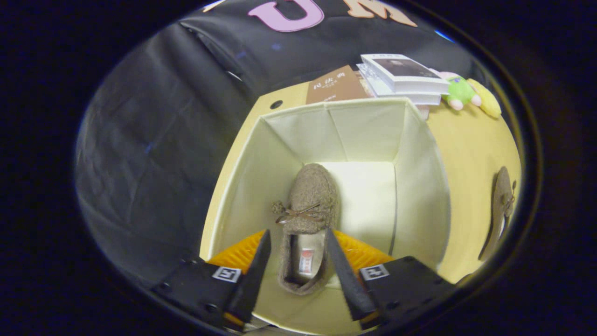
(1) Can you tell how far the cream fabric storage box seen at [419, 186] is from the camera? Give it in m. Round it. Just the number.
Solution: 0.12
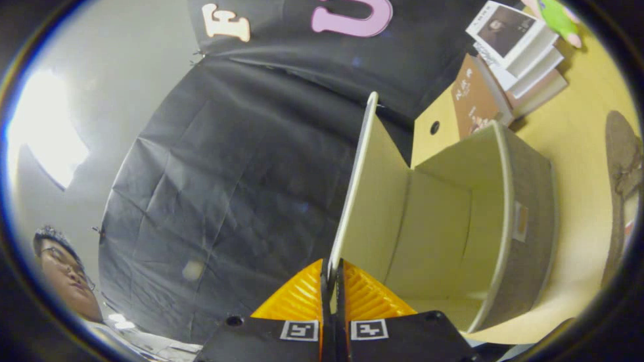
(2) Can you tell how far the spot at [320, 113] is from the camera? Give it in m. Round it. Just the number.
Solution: 0.96
